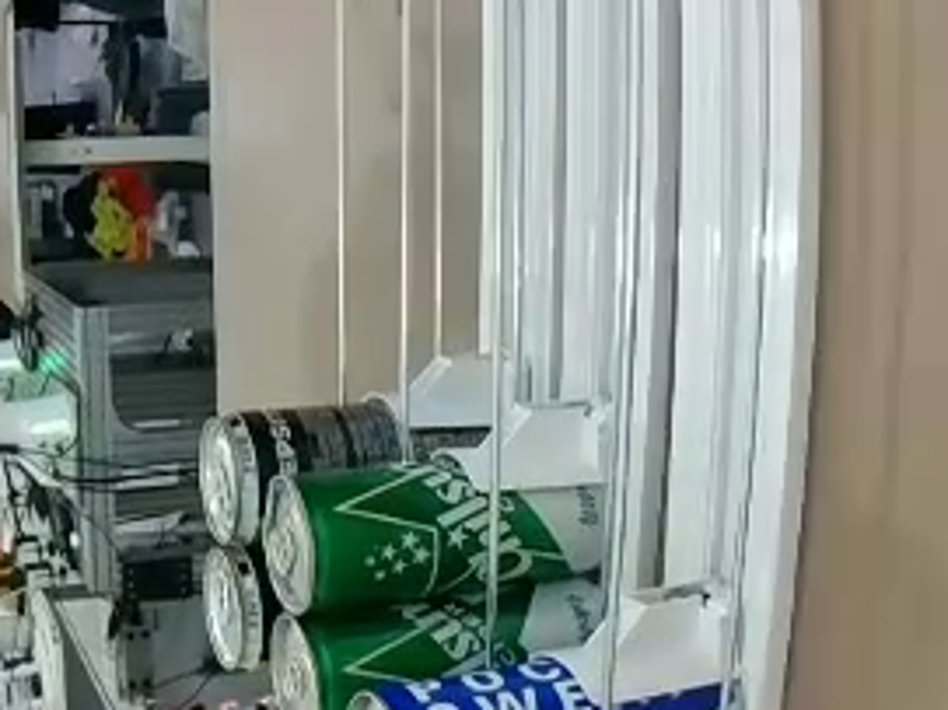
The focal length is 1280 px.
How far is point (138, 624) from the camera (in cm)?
344.9
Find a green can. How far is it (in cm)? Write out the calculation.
Location: (404, 529)
Opposite edges: (427, 464), (442, 596)
Size in the image = √((442 − 427)² + (596 − 464)²) = 133 px
True size ≈ 4.9 cm
Distance from the camera = focal length × true size / size in the image = 1280 × 4.9 / 133 = 47.2 cm
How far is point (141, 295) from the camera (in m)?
2.89
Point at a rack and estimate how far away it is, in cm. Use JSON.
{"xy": [589, 117], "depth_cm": 48.3}
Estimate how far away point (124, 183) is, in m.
4.48
